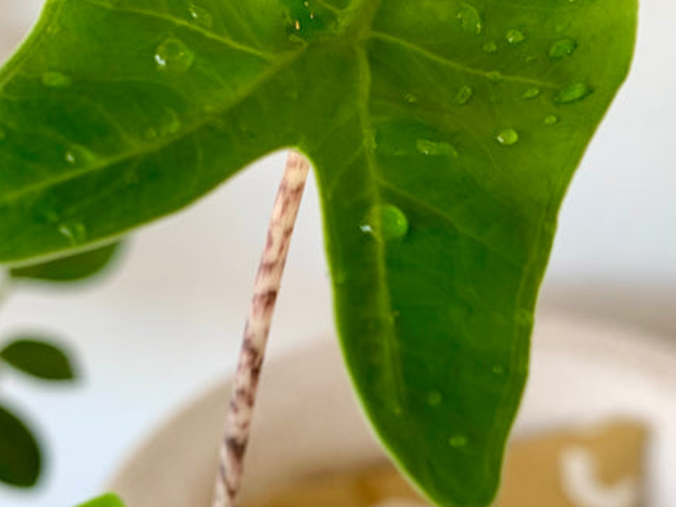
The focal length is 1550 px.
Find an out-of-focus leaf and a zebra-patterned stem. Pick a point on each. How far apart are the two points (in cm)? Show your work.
Out-of-focus leaf: at (72, 265), depth: about 79.1 cm
Zebra-patterned stem: at (243, 410), depth: about 51.6 cm
Offset in the image plane: about 11.6 cm
Depth offset = 79.1 - 51.6 = 27.5 cm
Total distance = sqrt(offset in the image plane^2 + depth offset^2) = sqrt(11.6^2 + 27.5^2) = 29.8 cm
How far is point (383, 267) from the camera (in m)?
0.462
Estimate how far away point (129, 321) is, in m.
1.071
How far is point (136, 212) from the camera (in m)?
0.452
